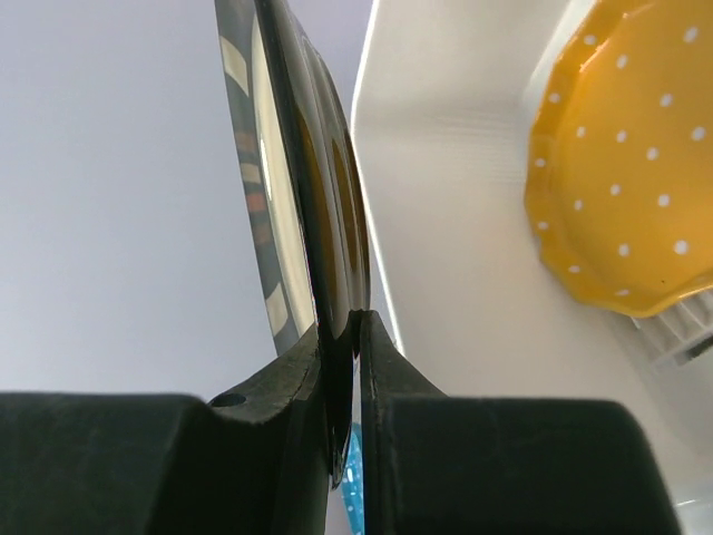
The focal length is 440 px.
<question>Work out how far the spot at (233, 214) is from the camera's viewpoint. (in cm)</question>
<answer>49.7 cm</answer>
<question>Find the depth of the spot at (129, 122). (in cm)</question>
<answer>38.9 cm</answer>
<question>Of the spot at (615, 133) and the spot at (125, 84), which has the smaller depth?</question>
<answer>the spot at (615, 133)</answer>
<question>The spot at (648, 31) — depth in cm?</question>
<answer>23.1 cm</answer>
<question>Which is the closer of the two, the spot at (303, 339) or the spot at (167, 324)?</question>
<answer>the spot at (303, 339)</answer>
